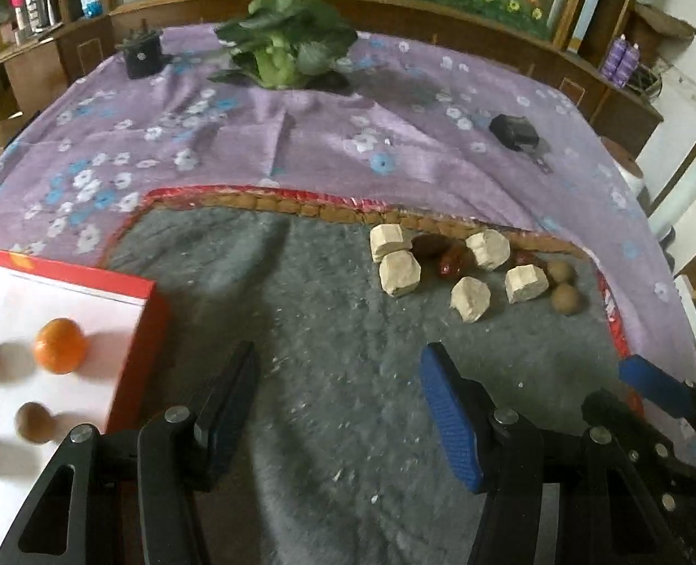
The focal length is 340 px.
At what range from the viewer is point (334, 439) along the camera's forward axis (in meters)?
0.160

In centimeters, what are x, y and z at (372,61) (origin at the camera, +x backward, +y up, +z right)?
(-42.2, 32.0, 3.7)

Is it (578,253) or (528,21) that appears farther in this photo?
(528,21)

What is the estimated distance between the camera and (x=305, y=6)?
0.265 meters

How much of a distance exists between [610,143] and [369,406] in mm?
1431

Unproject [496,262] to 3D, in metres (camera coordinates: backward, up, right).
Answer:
(-0.217, 0.013, 0.101)

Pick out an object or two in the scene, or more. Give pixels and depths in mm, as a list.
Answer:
- red tray [133,343]: 136 mm
- grey felt mat [321,349]: 186 mm

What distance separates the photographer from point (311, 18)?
0.895 feet

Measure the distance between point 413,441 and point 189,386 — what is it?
0.397 feet

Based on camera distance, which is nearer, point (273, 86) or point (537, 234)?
point (537, 234)

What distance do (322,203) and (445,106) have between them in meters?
0.251

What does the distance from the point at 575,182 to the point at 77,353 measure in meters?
0.482

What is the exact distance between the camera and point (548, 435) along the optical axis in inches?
2.86

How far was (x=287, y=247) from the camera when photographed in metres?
0.217

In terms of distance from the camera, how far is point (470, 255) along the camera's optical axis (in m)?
0.220

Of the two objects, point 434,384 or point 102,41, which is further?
point 102,41

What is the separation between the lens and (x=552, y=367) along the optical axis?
0.195m

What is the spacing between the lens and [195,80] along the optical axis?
1.143 feet
